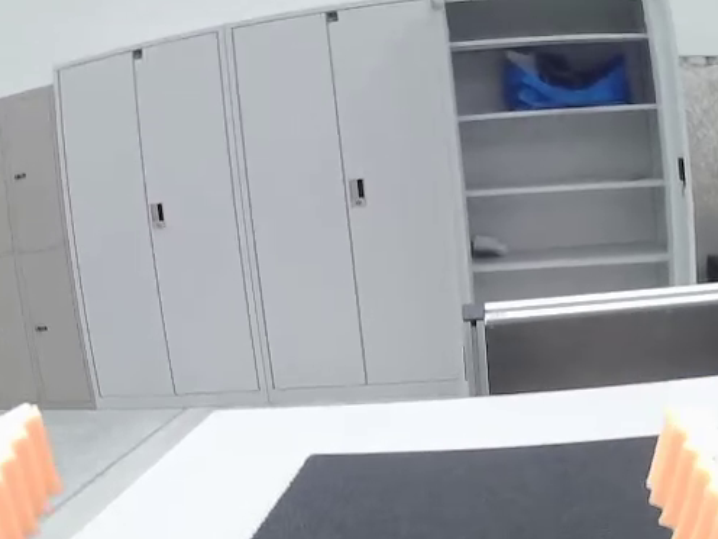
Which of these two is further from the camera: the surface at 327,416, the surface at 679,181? the surface at 679,181
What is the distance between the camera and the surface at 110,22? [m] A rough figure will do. 4.4m
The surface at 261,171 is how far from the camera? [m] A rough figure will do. 4.0m
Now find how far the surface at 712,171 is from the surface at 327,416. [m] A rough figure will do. 3.7m
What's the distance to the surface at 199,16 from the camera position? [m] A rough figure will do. 4.3m
